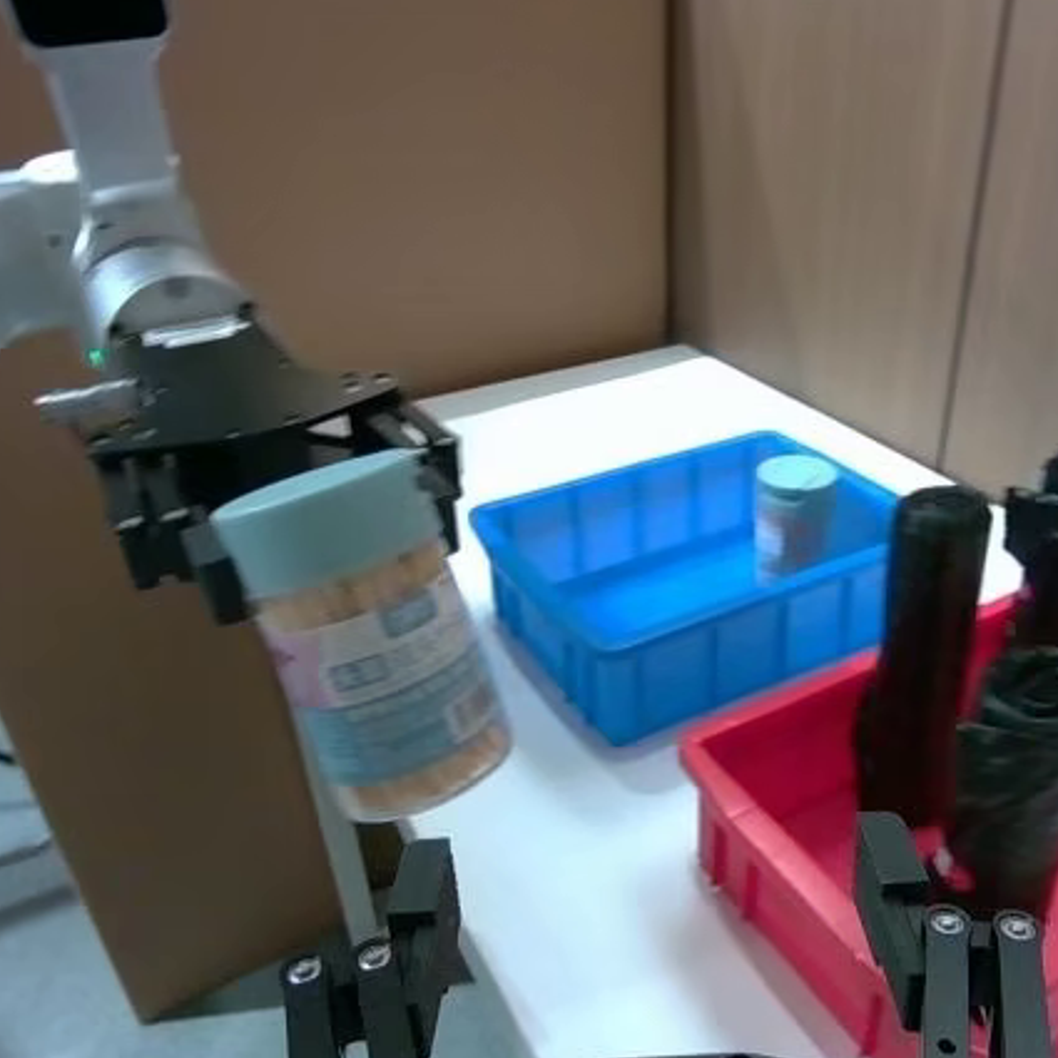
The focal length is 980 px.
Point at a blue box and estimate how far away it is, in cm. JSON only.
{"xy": [628, 591], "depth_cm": 64.3}
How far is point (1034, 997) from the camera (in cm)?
12.9
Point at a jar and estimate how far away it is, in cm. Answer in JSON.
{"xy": [334, 548], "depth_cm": 21.3}
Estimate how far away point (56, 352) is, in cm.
72.2
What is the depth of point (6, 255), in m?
0.411
